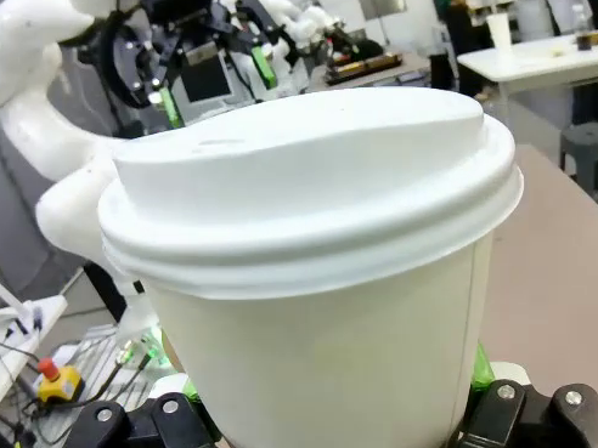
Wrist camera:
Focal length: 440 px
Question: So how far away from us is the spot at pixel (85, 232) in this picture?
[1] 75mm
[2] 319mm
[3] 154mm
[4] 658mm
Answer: [4] 658mm

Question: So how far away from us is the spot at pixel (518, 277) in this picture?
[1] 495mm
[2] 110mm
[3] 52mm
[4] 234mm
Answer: [1] 495mm

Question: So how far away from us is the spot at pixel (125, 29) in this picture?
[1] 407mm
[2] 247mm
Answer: [1] 407mm

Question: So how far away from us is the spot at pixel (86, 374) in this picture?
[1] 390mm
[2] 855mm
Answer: [2] 855mm

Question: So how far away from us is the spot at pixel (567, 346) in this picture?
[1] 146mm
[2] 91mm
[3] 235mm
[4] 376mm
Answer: [4] 376mm

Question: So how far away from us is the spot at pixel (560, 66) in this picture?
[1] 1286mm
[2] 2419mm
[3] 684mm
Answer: [1] 1286mm

